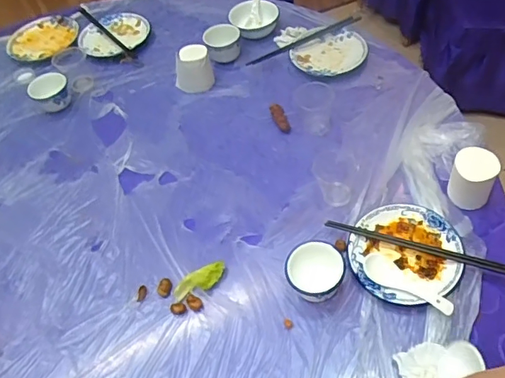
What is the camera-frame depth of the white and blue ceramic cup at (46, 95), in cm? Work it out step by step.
Edge pixels: (26, 92), (70, 92)
Actual size parallel to the image plane ≈ 8.3 cm
Size in pixels = 70 - 26 = 44 px
Focal length ≈ 480 px
Distance from the camera = focal length * actual size / size in pixels = 480 * 8.3 / 44 = 90.5 cm
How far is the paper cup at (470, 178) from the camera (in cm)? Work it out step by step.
Edge pixels: (485, 148), (459, 208)
Actual size parallel to the image plane ≈ 9.6 cm
Size in pixels = sqrt((485 - 459)^2 + (208 - 148)^2) = 65 px
Distance from the camera = focal length * actual size / size in pixels = 480 * 9.6 / 65 = 70.9 cm
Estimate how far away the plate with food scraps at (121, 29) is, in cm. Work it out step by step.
Edge pixels: (79, 49), (148, 21)
Actual size parallel to the image plane ≈ 16.3 cm
Size in pixels = sqrt((148 - 79)^2 + (49 - 21)^2) = 74 px
Distance from the camera = focal length * actual size / size in pixels = 480 * 16.3 / 74 = 105.7 cm
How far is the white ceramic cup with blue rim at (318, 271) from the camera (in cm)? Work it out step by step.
Edge pixels: (284, 271), (345, 271)
Actual size parallel to the image plane ≈ 8.3 cm
Size in pixels = 345 - 284 = 61 px
Distance from the camera = focal length * actual size / size in pixels = 480 * 8.3 / 61 = 65.3 cm
